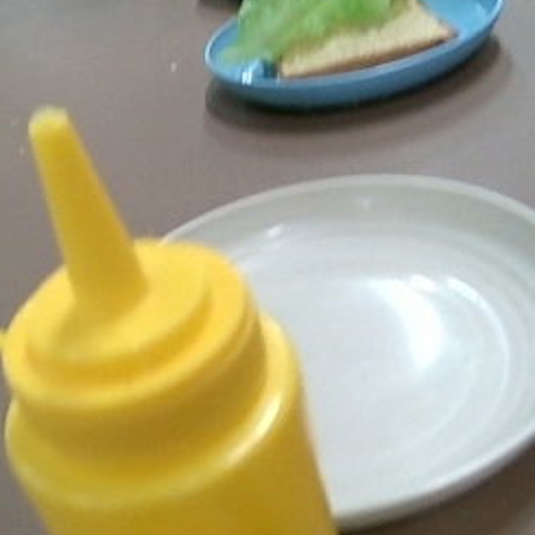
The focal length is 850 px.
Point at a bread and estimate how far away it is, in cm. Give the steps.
Pixel: (409, 31)
Edges: (281, 76), (431, 16)
Apparent size = sqrt((431 - 281)^2 + (76 - 16)^2) = 162 px
Real size: about 10.4 cm
Distance = focal length * real size / apparent size = 850 * 10.4 / 162 = 54.6 cm
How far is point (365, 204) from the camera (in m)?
0.387
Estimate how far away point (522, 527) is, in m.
0.251
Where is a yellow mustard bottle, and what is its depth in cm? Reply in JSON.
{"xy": [156, 437], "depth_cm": 11.1}
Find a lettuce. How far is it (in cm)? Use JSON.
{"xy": [293, 9], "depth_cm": 57.2}
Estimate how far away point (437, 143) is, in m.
0.448
